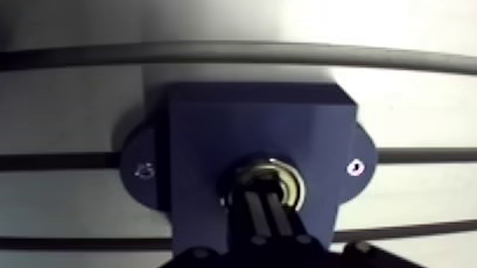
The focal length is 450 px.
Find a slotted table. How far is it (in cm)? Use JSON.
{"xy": [460, 83], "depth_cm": 18.6}
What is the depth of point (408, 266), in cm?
12.0
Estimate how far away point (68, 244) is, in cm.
23.3
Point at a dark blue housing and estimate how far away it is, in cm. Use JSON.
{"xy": [261, 131], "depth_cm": 17.1}
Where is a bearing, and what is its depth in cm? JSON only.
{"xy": [286, 180], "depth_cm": 17.5}
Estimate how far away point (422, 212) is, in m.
0.225
